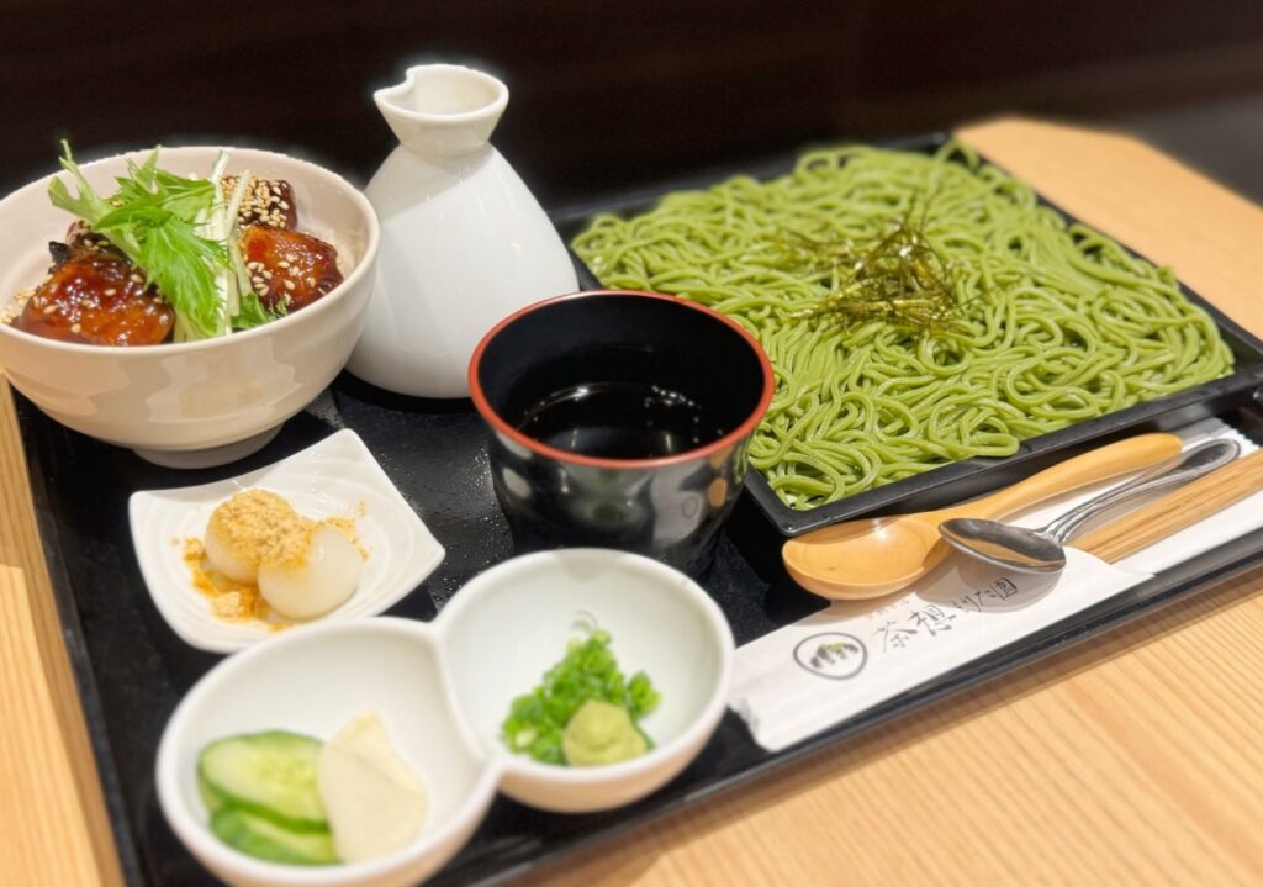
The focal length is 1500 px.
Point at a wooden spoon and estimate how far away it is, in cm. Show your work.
Location: (921, 540)
Edges: (796, 579), (1178, 438)
Size in the image = √((1178 − 796)² + (579 − 438)²) = 407 px
True size ≈ 12.1 cm
Depth = focal length × true size / size in the image = 1500 × 12.1 / 407 = 44.6 cm
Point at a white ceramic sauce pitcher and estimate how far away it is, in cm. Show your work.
Location: (449, 233)
Edges: (436, 396), (464, 67)
Size in the image = √((464 − 436)² + (396 − 67)²) = 330 px
True size ≈ 10.6 cm
Depth = focal length × true size / size in the image = 1500 × 10.6 / 330 = 48.2 cm
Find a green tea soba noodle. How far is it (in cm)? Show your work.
Location: (907, 371)
Edges: (574, 246), (1230, 362)
Size in the image = √((1230 − 574)² + (362 − 246)²) = 666 px
True size ≈ 24.8 cm
Depth = focal length × true size / size in the image = 1500 × 24.8 / 666 = 55.9 cm
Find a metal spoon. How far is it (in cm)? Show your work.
Location: (1060, 531)
Edges: (966, 554), (1240, 450)
Size in the image = √((1240 − 966)² + (554 − 450)²) = 293 px
True size ≈ 8.8 cm
Depth = focal length × true size / size in the image = 1500 × 8.8 / 293 = 45.1 cm
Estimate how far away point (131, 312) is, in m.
0.43
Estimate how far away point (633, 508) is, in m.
0.41
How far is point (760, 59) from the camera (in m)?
0.70
